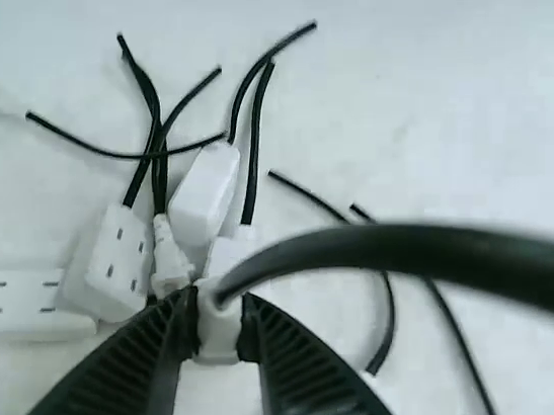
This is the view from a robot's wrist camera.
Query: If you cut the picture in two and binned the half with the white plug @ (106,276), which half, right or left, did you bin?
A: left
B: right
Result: A
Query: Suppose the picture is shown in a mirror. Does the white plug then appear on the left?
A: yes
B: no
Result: B
